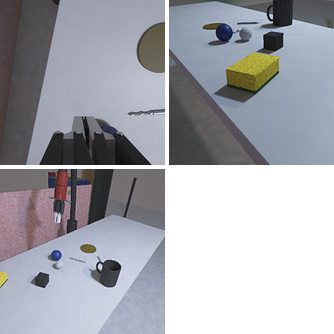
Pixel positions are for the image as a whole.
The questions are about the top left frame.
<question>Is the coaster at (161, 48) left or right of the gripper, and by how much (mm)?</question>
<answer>Right 169 mm</answer>
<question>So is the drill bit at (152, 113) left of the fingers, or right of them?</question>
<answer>Right</answer>
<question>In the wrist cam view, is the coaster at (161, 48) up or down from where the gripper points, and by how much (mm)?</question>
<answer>Up 115 mm</answer>
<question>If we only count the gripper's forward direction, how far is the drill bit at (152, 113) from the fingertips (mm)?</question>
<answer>166 mm</answer>
